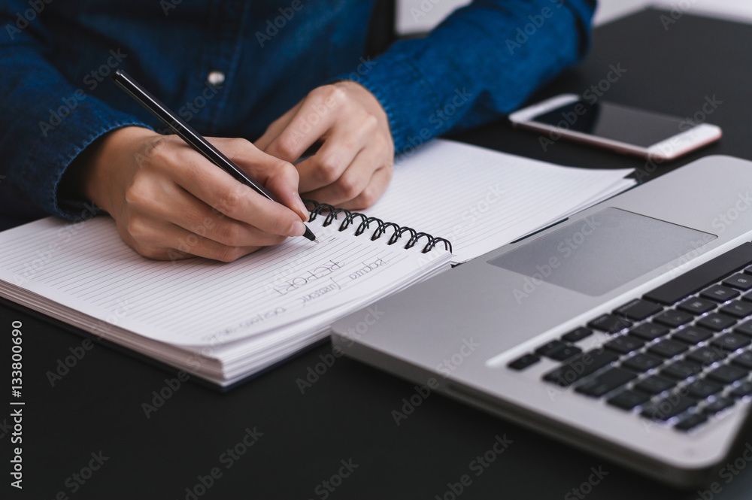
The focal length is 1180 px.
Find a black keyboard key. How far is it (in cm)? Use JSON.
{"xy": [580, 367], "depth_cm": 43.2}
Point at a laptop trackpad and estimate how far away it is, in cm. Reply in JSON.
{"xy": [601, 252], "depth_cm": 51.4}
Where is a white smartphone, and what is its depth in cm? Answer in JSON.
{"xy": [614, 127], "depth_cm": 69.9}
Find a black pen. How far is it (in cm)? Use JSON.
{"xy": [192, 135], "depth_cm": 53.2}
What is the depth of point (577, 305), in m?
0.471
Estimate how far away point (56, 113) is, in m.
0.618
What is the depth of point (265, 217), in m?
0.526
